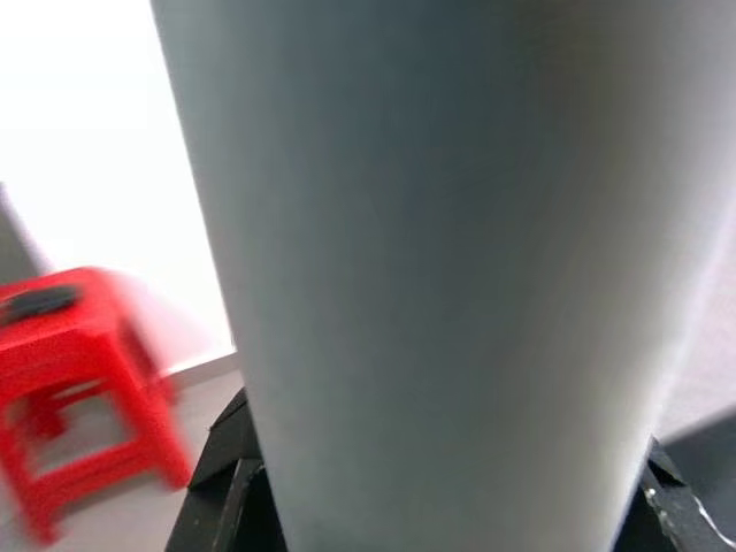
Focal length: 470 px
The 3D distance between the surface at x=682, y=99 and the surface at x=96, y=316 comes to 91.4 cm.
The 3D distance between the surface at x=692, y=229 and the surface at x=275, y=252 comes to 3.8 cm.
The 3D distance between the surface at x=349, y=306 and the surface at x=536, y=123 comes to 2.3 cm.
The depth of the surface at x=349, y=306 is 4.4 cm.
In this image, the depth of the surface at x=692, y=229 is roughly 4.1 cm.
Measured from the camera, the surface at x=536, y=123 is 3.5 cm away.
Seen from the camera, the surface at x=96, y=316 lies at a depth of 80.2 cm.
